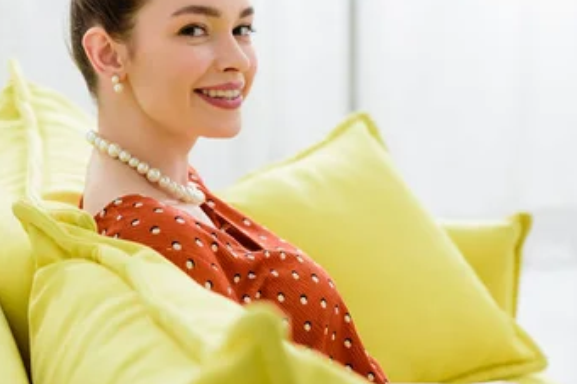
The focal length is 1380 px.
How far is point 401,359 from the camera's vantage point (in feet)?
6.58

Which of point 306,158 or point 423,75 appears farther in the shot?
point 423,75

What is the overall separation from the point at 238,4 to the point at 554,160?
278 centimetres

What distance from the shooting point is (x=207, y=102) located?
5.07ft

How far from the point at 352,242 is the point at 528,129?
224cm

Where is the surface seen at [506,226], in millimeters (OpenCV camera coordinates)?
(355, 57, 2237)

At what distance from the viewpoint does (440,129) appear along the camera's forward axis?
4.14 metres

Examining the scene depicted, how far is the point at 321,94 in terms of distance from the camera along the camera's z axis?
4089 mm

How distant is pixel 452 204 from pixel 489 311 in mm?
2117

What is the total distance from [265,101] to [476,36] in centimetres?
67

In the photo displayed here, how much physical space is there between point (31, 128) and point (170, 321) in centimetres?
102

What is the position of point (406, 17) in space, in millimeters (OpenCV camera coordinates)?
(347, -512, 4066)

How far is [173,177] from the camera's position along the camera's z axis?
62.7 inches

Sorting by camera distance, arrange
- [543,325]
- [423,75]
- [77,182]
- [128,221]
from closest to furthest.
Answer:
[128,221]
[77,182]
[543,325]
[423,75]

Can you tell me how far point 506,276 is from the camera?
7.32ft

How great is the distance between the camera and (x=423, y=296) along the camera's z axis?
2.04m

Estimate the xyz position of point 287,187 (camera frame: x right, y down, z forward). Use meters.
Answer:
(0.00, -0.01, 2.07)

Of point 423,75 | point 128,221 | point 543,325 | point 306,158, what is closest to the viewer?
point 128,221

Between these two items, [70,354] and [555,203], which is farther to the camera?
[555,203]

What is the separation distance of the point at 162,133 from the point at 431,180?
8.73 feet

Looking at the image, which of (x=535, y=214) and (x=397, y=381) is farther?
(x=535, y=214)

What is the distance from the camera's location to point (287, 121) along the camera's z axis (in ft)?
13.3

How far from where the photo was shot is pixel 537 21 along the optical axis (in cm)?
411
